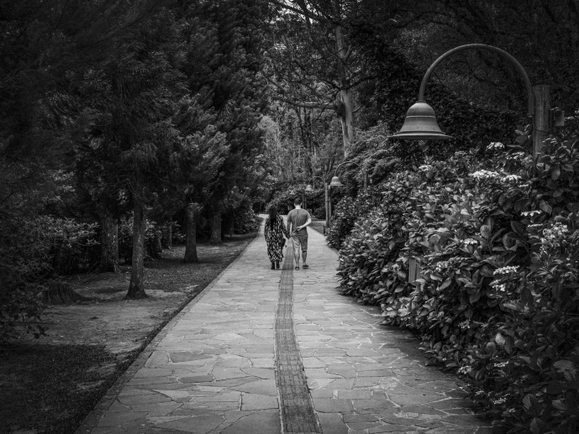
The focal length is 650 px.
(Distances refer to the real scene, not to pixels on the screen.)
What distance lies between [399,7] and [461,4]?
1366 millimetres

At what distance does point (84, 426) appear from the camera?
5.11m

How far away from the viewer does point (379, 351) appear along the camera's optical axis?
25.1ft

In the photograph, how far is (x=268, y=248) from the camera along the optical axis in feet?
59.6

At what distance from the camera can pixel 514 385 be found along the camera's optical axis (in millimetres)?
4584

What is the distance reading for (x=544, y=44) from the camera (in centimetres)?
1358

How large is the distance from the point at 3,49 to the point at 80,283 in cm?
1252

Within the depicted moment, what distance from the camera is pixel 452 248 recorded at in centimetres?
679

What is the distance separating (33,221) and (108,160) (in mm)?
3705

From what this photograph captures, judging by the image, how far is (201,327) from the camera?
9321mm

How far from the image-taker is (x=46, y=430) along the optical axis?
210 inches

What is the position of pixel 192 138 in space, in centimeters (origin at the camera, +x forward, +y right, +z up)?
(1537, -231, 186)

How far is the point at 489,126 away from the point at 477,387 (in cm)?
1019

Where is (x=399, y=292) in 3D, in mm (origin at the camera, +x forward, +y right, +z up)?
(9709, 1658, -1139)

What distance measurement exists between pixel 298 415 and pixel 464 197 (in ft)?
11.0

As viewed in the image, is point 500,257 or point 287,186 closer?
point 500,257

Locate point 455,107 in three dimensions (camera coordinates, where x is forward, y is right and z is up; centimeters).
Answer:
(1465, 378, 250)

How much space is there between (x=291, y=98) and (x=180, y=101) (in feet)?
57.4

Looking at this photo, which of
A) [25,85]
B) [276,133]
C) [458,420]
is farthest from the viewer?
[276,133]

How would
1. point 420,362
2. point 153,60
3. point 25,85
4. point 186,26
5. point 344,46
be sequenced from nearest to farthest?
point 25,85 < point 420,362 < point 153,60 < point 186,26 < point 344,46

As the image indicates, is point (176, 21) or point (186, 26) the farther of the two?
point (186, 26)

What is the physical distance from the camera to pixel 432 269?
7.15 meters

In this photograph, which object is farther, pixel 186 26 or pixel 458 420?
pixel 186 26
